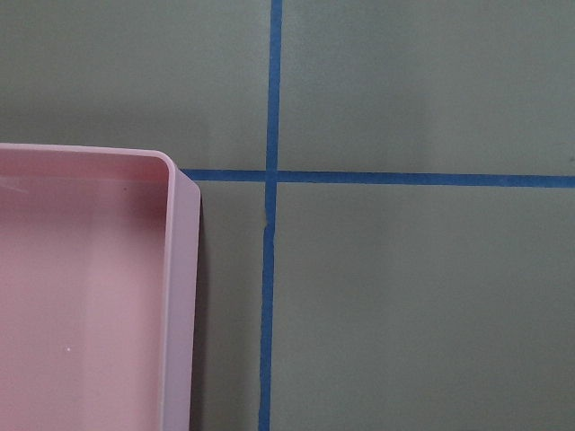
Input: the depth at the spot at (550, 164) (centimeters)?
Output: Somewhere near 36.6 centimeters.
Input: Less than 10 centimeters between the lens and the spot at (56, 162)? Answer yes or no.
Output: no
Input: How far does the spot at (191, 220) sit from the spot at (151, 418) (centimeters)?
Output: Close to 18.5 centimeters.
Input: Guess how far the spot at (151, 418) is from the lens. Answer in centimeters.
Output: That's 36.9 centimeters.
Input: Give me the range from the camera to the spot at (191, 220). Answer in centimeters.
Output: It's roughly 33.7 centimeters from the lens.
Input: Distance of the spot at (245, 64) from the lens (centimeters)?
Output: The camera is 37.8 centimeters from the spot at (245, 64).
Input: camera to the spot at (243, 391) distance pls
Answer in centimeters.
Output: Maybe 37.0 centimeters.
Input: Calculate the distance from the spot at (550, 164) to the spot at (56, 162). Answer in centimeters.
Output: The distance is about 41.2 centimeters.
